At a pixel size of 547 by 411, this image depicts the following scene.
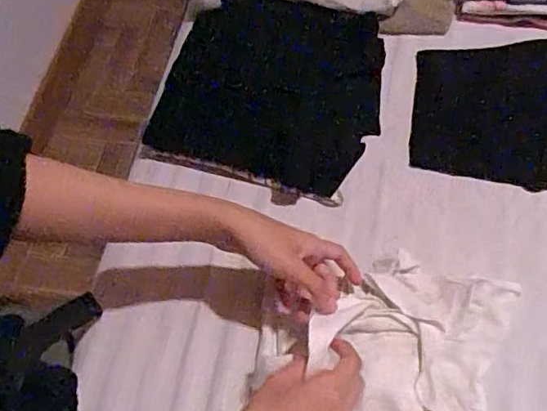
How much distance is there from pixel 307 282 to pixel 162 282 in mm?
187

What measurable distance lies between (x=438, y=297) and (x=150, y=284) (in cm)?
28.2

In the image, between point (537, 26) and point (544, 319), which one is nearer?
point (544, 319)

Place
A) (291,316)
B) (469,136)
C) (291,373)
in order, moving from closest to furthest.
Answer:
(291,373)
(291,316)
(469,136)

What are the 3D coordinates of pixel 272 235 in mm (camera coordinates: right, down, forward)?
(0, 24, 457)

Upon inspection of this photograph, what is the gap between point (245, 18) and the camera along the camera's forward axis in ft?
2.27

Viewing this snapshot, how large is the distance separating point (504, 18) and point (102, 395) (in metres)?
0.61

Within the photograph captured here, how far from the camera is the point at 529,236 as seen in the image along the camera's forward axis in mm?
553

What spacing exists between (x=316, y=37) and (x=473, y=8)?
0.647 ft

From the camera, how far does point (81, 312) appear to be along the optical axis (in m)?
0.54

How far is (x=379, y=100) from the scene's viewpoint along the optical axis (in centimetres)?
64.3

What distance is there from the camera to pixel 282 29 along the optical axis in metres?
0.69

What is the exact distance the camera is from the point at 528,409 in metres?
0.49

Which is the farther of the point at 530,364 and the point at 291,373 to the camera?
the point at 530,364

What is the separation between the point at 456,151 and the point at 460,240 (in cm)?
10.8

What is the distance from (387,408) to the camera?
47.1cm

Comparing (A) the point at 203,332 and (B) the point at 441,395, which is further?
(A) the point at 203,332

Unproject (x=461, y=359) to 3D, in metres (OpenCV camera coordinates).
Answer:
(0.166, 0.134, 0.492)

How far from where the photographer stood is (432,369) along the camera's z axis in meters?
0.49

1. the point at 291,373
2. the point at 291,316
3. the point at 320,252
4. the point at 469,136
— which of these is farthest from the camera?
the point at 469,136

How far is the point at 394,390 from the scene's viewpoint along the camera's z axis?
481 mm

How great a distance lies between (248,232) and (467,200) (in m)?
0.26

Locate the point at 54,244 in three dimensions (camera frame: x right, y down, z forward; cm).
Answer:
(-16.6, 2.9, 43.8)
